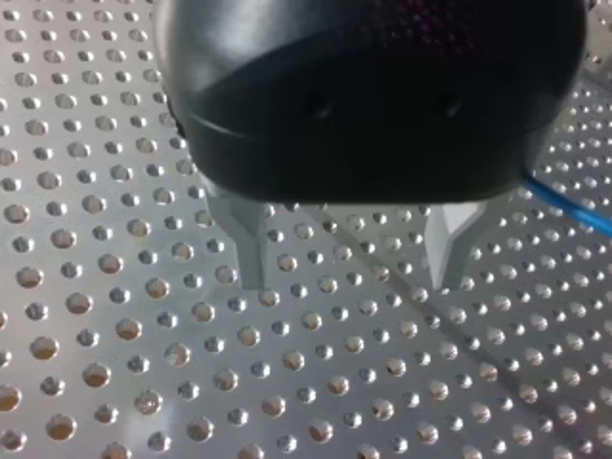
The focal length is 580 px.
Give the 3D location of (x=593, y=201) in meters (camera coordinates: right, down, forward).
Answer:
(0.170, -0.016, 0.344)

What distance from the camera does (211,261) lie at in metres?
0.240

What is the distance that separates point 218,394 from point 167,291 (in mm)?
46

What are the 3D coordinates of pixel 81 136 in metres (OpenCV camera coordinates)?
(-0.097, -0.040, 0.254)

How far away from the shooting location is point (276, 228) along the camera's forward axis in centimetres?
26.0

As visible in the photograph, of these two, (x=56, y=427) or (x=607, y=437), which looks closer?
(x=56, y=427)

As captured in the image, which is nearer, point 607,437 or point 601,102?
point 607,437

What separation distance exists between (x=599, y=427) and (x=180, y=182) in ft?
0.705

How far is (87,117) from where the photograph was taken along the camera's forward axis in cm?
26.1

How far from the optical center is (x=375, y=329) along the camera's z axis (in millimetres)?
248

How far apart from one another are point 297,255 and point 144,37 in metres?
0.142

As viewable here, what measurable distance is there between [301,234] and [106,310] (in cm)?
9.2

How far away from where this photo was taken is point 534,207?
32.4 cm

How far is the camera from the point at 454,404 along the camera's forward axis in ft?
0.785

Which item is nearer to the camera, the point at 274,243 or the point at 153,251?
the point at 153,251

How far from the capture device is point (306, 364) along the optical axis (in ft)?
0.748

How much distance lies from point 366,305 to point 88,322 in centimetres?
11.5

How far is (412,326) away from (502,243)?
7.9cm

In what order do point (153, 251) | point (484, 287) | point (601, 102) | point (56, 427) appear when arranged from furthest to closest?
point (601, 102) → point (484, 287) → point (153, 251) → point (56, 427)

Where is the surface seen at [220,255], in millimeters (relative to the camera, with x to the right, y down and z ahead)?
(-36, 11, 243)

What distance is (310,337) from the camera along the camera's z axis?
0.235 metres

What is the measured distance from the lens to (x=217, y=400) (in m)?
0.209

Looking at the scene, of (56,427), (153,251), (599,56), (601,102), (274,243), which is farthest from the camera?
(599,56)
